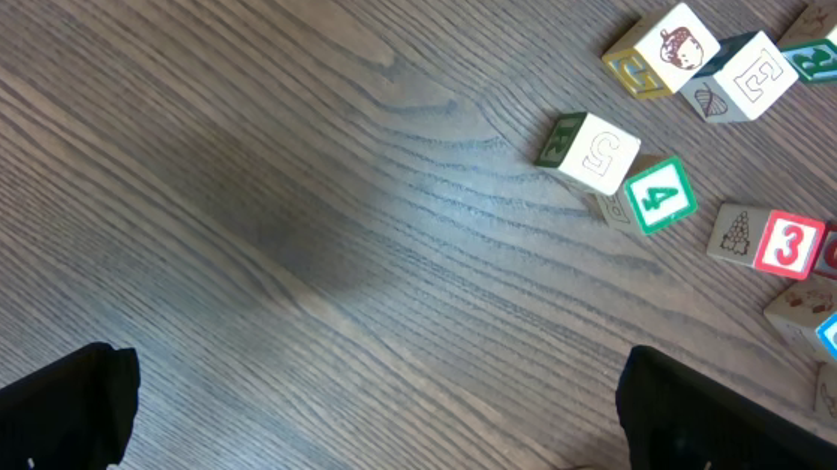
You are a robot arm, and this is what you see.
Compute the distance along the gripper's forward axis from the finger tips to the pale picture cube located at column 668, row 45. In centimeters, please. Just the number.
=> 16.1
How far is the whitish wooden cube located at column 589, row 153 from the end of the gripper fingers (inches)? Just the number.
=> 7.0
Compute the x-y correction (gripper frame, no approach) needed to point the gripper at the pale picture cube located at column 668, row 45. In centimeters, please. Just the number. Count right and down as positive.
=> 14.3, -3.9
